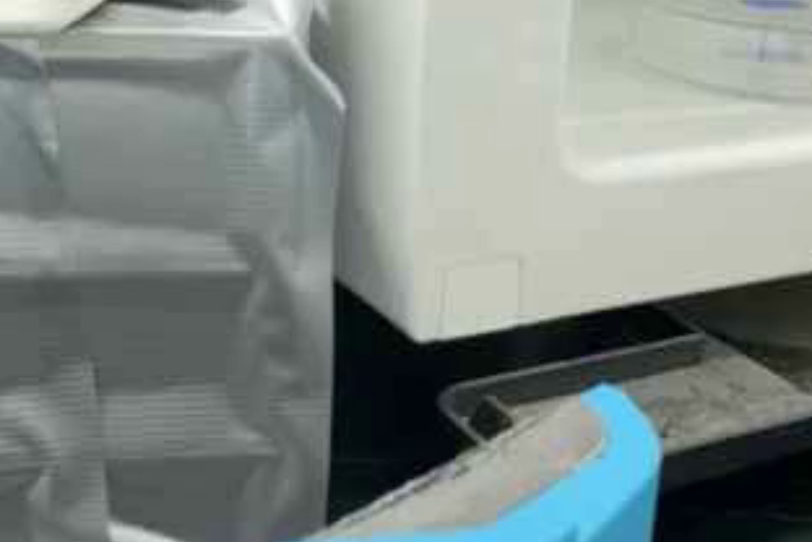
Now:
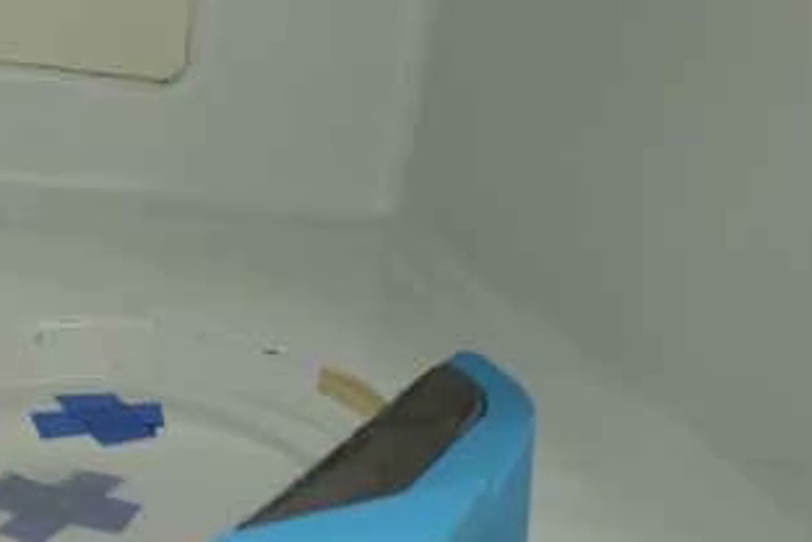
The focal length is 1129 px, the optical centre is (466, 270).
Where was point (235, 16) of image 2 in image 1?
out of view
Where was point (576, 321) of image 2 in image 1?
out of view
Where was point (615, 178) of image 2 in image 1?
out of view
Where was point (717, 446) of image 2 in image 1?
out of view
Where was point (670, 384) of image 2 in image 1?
out of view
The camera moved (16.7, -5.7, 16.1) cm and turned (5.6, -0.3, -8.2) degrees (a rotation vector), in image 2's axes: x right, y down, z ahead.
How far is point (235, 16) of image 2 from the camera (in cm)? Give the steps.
In image 1: out of view, so can't triangulate
Depth by eye ≈ 37.7 cm
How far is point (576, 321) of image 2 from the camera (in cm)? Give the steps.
In image 1: out of view, so can't triangulate
Depth by eye ≈ 31.5 cm
